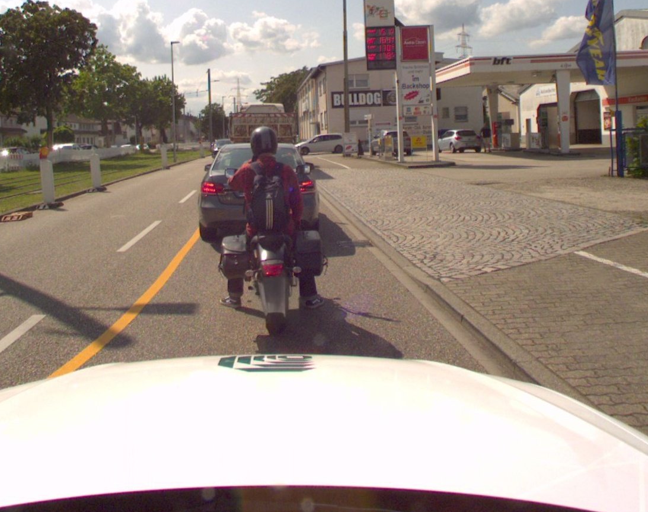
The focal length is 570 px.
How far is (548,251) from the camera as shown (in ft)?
24.2

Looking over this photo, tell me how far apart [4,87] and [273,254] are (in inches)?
1596

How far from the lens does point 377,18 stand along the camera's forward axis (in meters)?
24.3

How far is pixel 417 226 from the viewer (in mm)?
9575

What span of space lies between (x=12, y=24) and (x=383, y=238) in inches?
1479

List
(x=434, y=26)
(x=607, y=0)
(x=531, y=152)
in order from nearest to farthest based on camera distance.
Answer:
(x=607, y=0) < (x=434, y=26) < (x=531, y=152)

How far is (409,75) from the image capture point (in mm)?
25188

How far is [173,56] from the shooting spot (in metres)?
39.0

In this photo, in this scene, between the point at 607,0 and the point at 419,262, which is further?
the point at 607,0

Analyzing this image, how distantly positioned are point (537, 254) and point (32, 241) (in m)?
7.49

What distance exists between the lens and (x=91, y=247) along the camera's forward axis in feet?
27.2

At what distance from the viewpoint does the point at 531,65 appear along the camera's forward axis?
2841 cm

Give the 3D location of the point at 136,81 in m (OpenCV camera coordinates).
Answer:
(-19.27, -17.26, 54.87)

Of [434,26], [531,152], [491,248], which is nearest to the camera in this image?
[491,248]

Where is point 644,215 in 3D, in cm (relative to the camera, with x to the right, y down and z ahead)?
(491, -70, 970)

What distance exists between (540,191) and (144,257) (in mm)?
9541

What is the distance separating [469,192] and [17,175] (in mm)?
25837

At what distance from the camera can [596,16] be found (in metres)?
16.5

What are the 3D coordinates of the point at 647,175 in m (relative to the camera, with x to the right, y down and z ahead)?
(8.89, -2.33, 17.14)

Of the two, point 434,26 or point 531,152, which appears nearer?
point 434,26

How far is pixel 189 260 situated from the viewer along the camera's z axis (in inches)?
309

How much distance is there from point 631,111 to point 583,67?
2176 centimetres

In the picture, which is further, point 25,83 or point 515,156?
point 25,83
